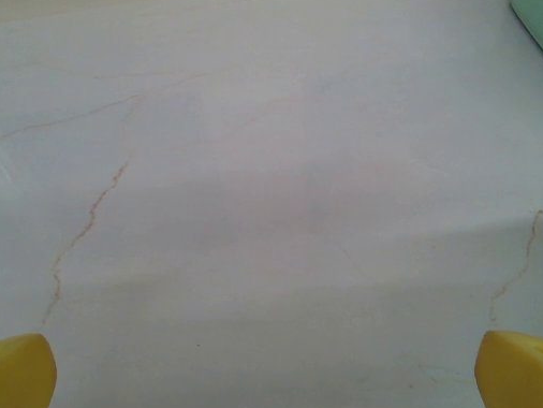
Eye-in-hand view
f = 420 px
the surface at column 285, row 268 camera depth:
7.2 inches
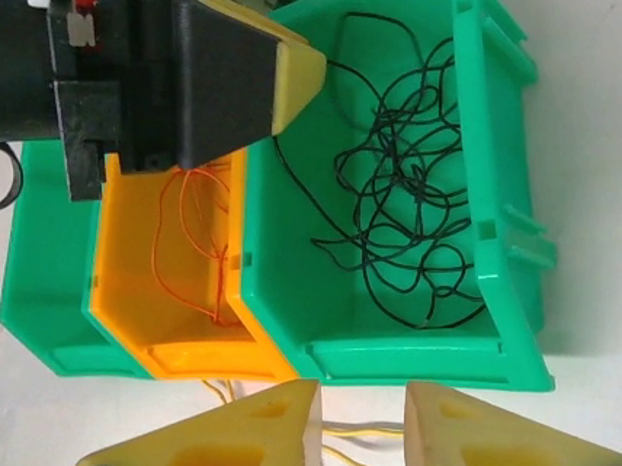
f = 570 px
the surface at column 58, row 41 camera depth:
6.5 inches
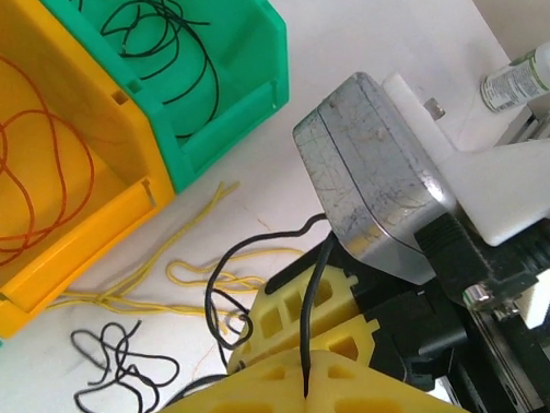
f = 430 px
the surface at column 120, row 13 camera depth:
12.5 inches
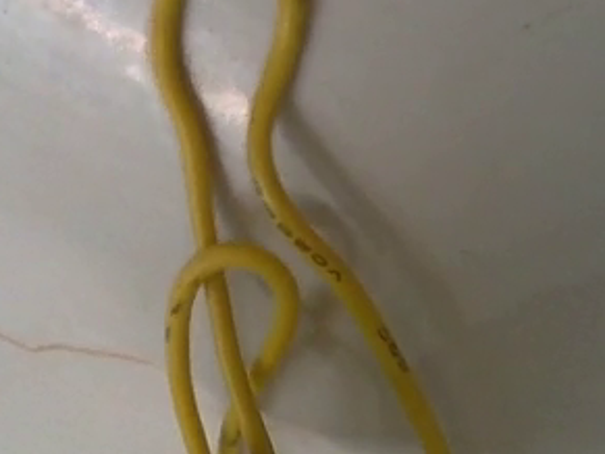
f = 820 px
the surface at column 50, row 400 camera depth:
4.4 inches
